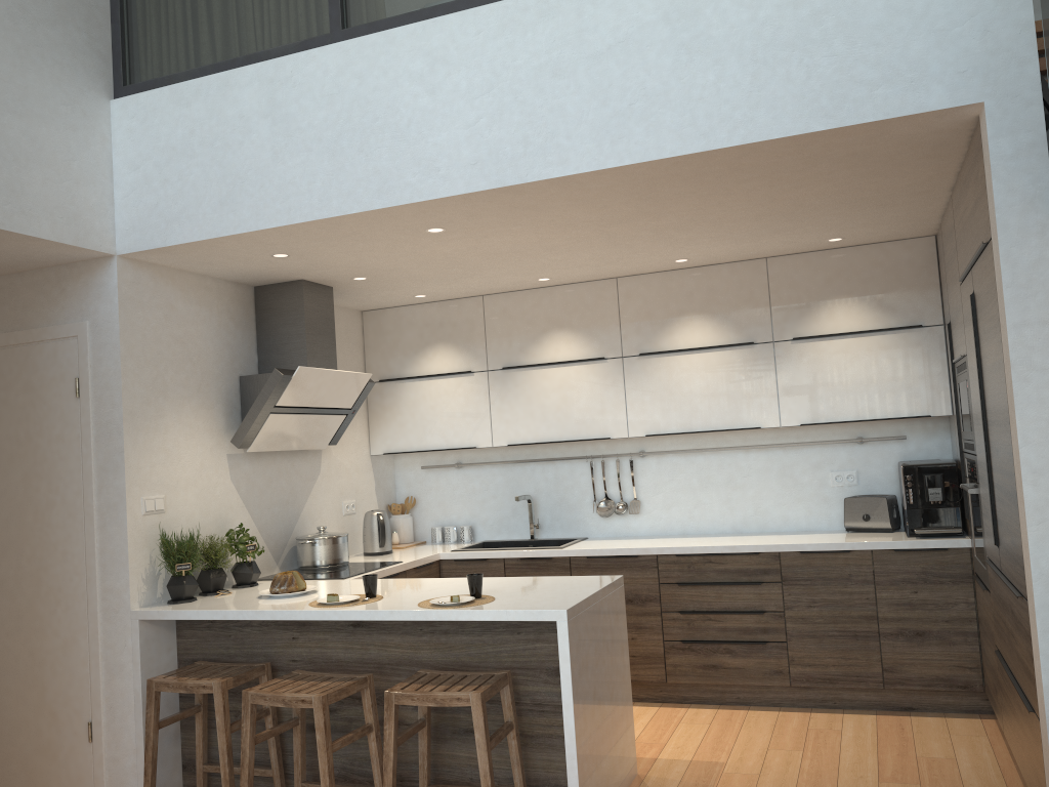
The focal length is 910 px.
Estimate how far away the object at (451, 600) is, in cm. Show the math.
Endpoints: (429, 601), (481, 599)
Real size ≈ 20.1 cm
Apparent size = √((481 - 429)² + (601 - 599)²) = 52 px
Distance = focal length · real size / apparent size = 910 · 20.1 / 52 = 351.8 cm
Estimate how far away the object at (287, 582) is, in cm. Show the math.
Endpoints: (270, 587), (306, 583)
Real size ≈ 16.4 cm
Apparent size = √((306 - 270)² + (587 - 583)²) = 36 px
Distance = focal length · real size / apparent size = 910 · 16.4 / 36 = 414.6 cm
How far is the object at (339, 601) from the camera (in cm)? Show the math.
Endpoints: (315, 601), (360, 599)
Real size ≈ 18.4 cm
Apparent size = √((360 - 315)² + (601 - 599)²) = 45 px
Distance = focal length · real size / apparent size = 910 · 18.4 / 45 = 372.1 cm
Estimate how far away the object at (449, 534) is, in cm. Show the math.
Endpoints: (430, 535), (473, 535)
Real size ≈ 27.6 cm
Apparent size = 473 - 430 = 43 px
Distance = focal length · real size / apparent size = 910 · 27.6 / 43 = 584.1 cm
